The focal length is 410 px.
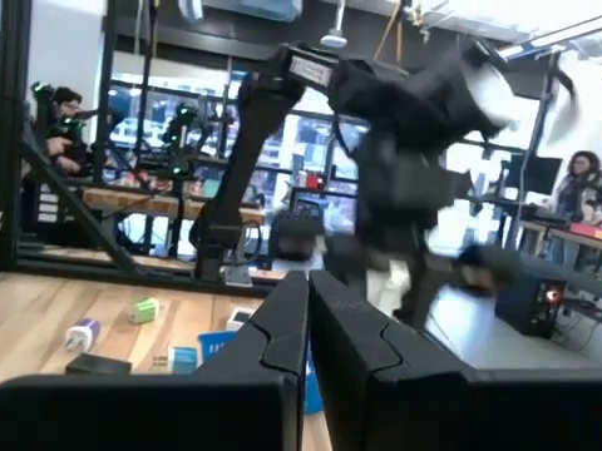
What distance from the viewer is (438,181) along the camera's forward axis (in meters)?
0.32

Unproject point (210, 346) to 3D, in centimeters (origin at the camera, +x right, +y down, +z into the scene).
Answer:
(-11.0, 14.6, 48.7)

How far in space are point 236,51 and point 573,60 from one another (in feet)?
10.52

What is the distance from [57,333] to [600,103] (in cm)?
471.7

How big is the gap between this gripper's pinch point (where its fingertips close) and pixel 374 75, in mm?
305

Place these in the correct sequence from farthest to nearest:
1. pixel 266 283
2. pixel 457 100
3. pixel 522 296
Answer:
pixel 522 296 → pixel 266 283 → pixel 457 100

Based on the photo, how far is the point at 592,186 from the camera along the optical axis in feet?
11.47

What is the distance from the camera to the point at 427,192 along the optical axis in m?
0.32

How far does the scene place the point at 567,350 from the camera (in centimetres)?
296.7

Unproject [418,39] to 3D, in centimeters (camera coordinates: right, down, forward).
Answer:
(118.7, -189.5, 417.7)

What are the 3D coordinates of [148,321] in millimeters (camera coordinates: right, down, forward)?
(-228, 143, 596)

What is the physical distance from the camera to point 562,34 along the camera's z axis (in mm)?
3693

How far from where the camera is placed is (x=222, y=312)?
2.220 feet

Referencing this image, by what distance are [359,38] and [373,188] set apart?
13.788ft

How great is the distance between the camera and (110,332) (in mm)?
544

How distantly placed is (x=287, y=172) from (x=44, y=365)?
3.79 metres

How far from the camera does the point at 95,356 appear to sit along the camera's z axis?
45.7cm

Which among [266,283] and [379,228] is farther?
[266,283]

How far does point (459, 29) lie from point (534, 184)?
1739 mm

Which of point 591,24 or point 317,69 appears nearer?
point 317,69

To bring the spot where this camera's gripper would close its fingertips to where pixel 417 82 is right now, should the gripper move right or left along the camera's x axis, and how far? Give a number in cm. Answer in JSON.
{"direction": "right", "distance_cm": 9.3}

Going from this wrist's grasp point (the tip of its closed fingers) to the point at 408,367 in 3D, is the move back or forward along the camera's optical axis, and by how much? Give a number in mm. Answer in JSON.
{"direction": "back", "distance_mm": 50}

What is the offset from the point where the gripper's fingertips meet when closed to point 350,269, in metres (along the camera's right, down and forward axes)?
(0.032, 0.015, 0.190)

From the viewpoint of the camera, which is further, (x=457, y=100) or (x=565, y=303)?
(x=565, y=303)

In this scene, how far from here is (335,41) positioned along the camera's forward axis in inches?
157.35

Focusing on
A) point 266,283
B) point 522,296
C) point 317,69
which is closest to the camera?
point 317,69

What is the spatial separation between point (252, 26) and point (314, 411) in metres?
3.96
